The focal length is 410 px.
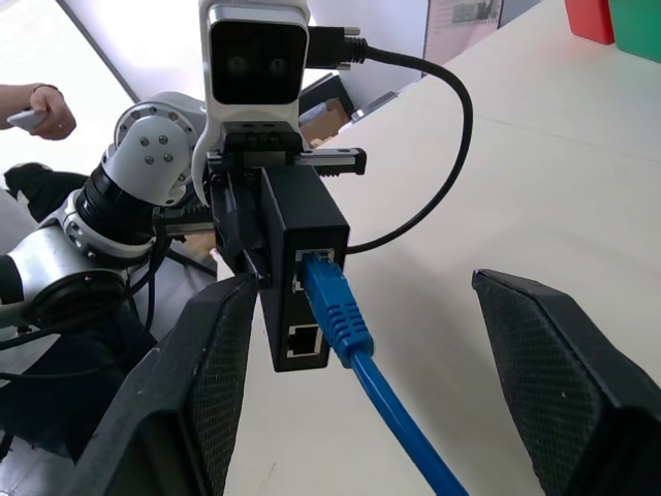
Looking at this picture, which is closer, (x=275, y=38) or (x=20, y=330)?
(x=275, y=38)

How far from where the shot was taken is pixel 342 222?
5.21 inches

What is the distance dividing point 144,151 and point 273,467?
8.24 inches

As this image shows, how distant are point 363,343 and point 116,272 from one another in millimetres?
251

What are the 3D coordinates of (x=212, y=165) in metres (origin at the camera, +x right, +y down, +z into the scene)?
(-0.049, -0.035, 0.176)

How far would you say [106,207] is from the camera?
26.4cm

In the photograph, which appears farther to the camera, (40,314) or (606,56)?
(606,56)

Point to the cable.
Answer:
(345, 330)

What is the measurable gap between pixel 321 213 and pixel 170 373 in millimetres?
81

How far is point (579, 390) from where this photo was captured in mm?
61

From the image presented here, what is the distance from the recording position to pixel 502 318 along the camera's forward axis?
0.088 metres

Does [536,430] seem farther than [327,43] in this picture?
No

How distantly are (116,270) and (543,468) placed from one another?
29.4 centimetres

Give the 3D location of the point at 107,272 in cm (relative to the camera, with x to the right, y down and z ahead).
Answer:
(-15.4, 1.8, 28.7)

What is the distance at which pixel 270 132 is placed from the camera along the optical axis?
182 millimetres

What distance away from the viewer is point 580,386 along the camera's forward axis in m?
0.061

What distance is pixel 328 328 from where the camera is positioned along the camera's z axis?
109 mm

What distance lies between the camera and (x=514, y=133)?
408mm
